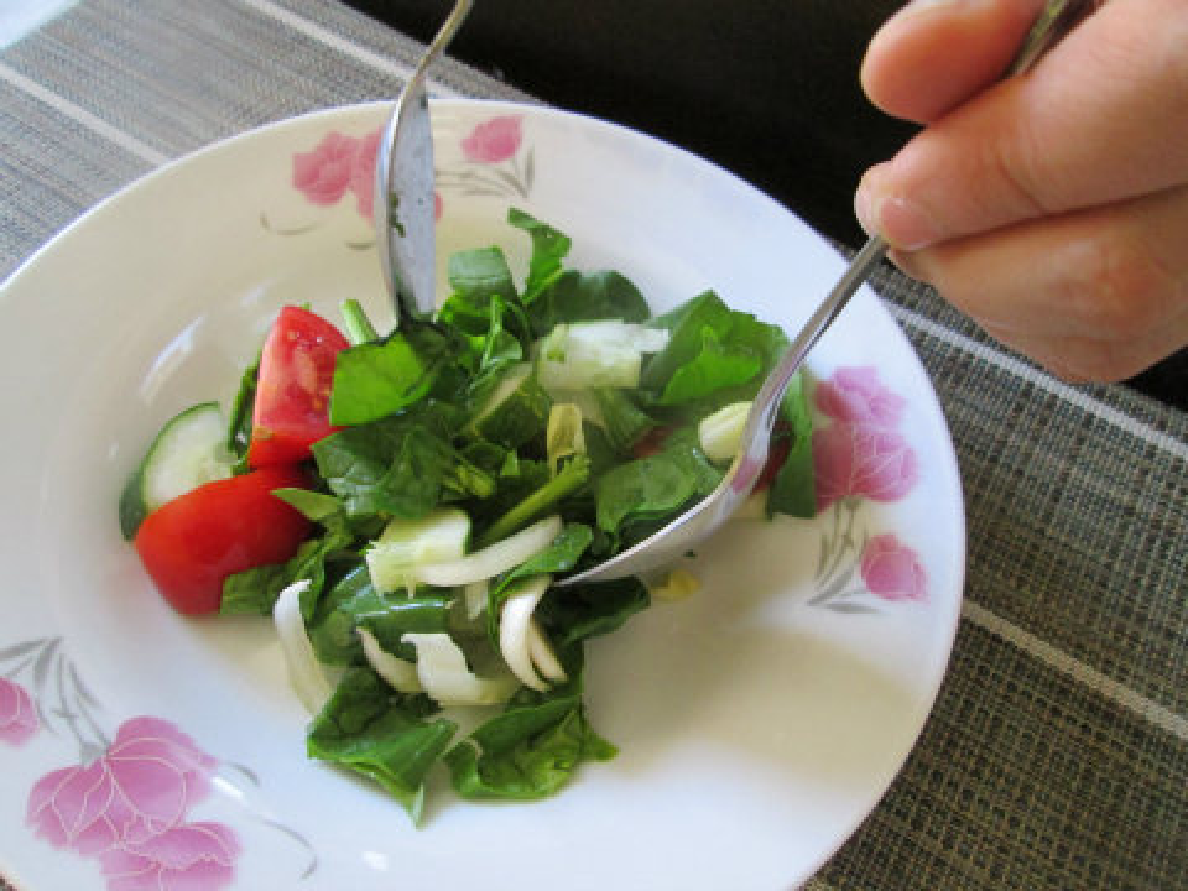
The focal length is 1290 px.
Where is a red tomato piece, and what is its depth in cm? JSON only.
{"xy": [221, 535], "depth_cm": 30.4}
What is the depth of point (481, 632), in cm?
30.4
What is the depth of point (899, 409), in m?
0.32
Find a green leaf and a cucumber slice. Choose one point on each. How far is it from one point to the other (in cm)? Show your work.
Green leaf: pixel (530, 743), depth: about 28.9 cm
Cucumber slice: pixel (176, 464), depth: about 31.7 cm
Gap across the image: about 10.8 cm
Depth gap = 31.7 - 28.9 = 2.8 cm
Distance = sqrt(gap across the image^2 + depth gap^2) = sqrt(10.8^2 + 2.8^2) = 11.2 cm
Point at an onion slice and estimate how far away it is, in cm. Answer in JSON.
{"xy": [493, 555], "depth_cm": 29.9}
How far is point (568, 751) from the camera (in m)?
0.28
